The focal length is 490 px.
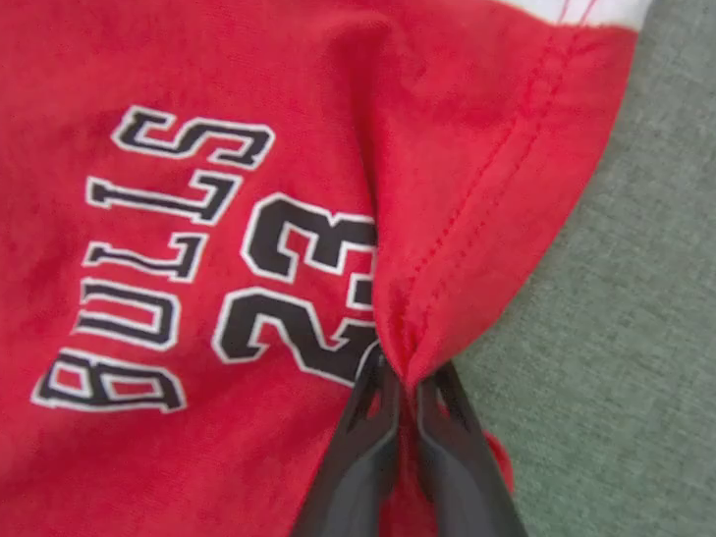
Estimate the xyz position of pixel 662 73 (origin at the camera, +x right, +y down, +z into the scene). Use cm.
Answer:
(6.5, -4.2, 10.2)

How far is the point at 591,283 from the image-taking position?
99 mm

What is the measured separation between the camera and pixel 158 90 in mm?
106

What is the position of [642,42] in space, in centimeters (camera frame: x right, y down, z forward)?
(6.1, -4.8, 10.3)

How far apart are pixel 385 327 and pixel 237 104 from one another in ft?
0.18

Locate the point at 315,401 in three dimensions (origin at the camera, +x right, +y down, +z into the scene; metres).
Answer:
(-0.008, 0.026, 0.093)

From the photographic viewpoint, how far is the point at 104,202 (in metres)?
0.10

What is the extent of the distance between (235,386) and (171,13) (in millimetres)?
76

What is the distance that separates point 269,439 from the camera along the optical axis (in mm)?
93

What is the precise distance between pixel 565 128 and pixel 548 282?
0.03m

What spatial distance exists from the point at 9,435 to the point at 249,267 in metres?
0.06

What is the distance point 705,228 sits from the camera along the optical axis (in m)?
0.10

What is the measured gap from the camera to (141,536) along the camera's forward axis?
9.2cm

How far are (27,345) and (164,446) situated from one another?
0.110 ft

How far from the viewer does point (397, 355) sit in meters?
0.09

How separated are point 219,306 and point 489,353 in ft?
0.18

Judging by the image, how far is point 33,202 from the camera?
10.4 centimetres

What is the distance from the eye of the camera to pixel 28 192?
0.10 meters
